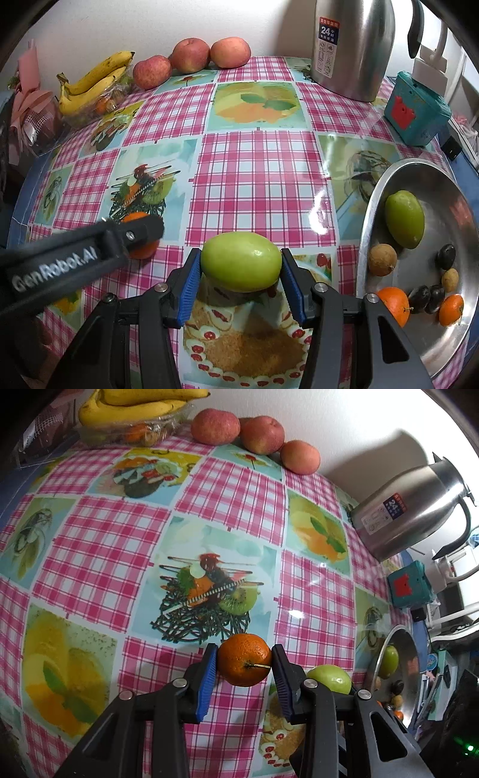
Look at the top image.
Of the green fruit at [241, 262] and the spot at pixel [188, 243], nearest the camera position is the green fruit at [241, 262].
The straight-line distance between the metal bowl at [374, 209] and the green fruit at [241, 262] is 100 mm.
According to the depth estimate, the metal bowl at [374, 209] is 105 mm from the camera.
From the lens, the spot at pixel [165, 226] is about 154 mm away.
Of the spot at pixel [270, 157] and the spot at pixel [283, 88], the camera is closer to the spot at pixel [270, 157].
